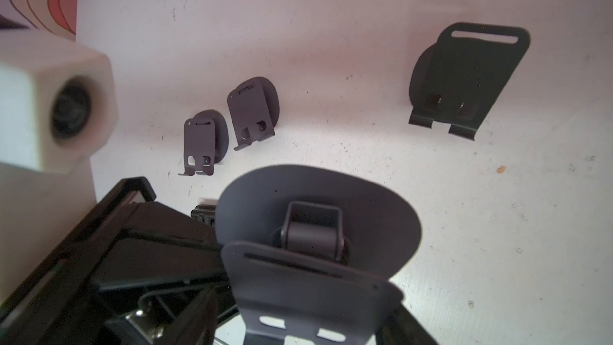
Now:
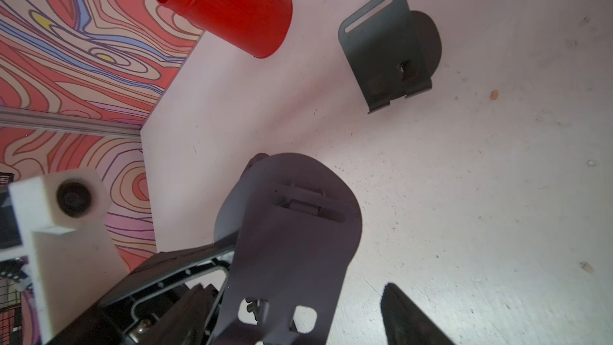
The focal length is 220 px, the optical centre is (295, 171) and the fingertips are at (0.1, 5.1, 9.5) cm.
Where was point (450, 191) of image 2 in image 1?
[423, 218]
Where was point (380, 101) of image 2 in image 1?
[422, 116]
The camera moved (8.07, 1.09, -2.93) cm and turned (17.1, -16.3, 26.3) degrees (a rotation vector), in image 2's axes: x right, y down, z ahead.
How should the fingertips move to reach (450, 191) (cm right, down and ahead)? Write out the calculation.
Same point in image 1: (423, 218)
Lens distortion: small
With the camera's turn undone = (423, 218) rotated by (-17.1, 16.3, -26.3) degrees = (572, 209)
Disparity in x = 572 - 450 = 122 px
Pixels from centre = 572 - 295 = 277 px
Depth = (focal length * move right - pixels from centre * move ahead) / disparity = (220 * 8.07 - 277 * (-2.93)) / 122 = (1775.4 - (-811.61)) / 122 = 2587.01 / 122 = 21.2 cm
Right of the camera = (x - centre x) * depth / focal length = (450 - 295) * 21.2 / 220 = 14.9 cm
Down from the camera = (y - centre y) * depth / focal length = (191 - 171) * 21.2 / 220 = 1.9 cm
Offset = (right, down, depth) - fingertips = (14.9, 1.9, 21.2) - (0.1, 5.1, 9.5) = (14.8, -3.2, 11.7) cm
Is that point where the fingertips would close? no
